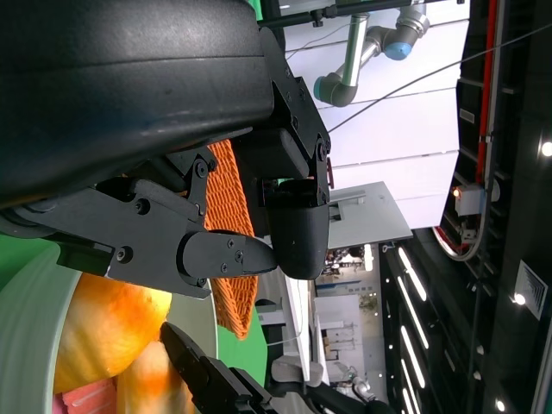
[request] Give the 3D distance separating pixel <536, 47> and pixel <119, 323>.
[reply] 431.1 centimetres
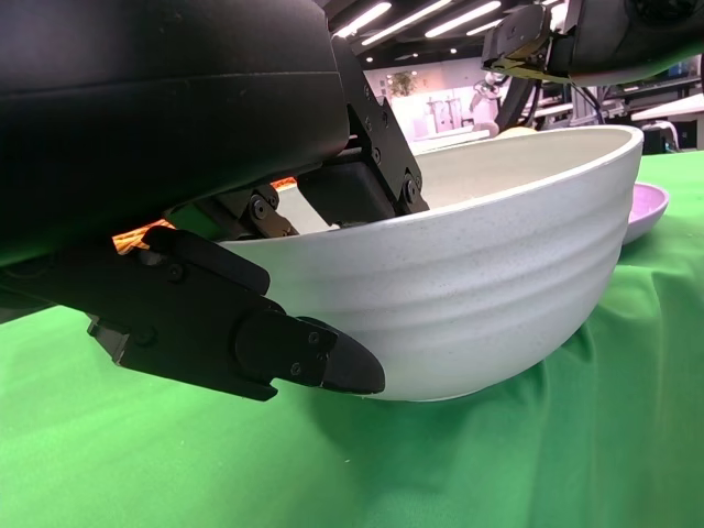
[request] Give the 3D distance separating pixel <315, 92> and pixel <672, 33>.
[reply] 28.1 centimetres
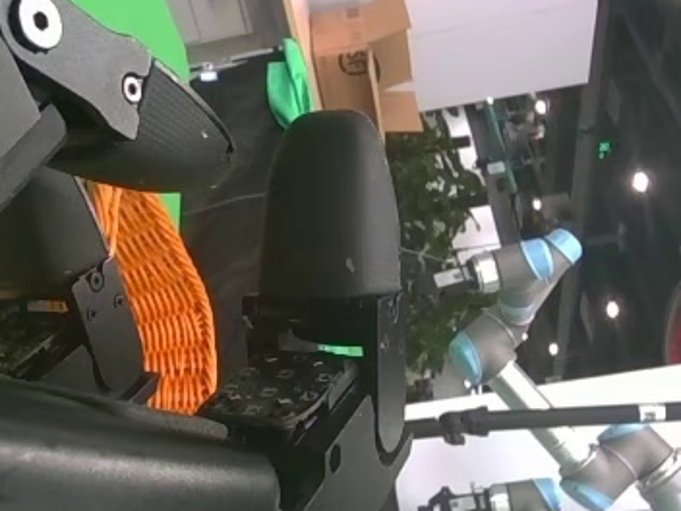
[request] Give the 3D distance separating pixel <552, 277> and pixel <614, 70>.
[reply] 470.8 centimetres
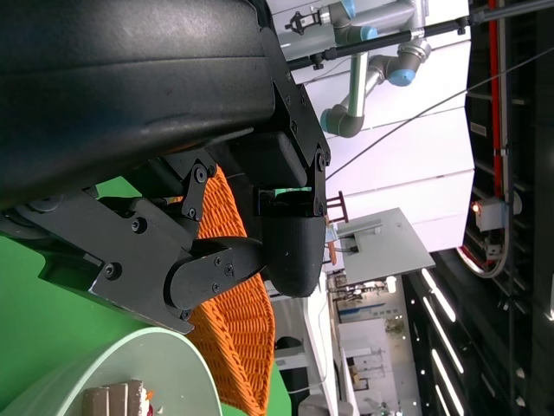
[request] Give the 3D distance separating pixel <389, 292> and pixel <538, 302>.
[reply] 196.2 centimetres
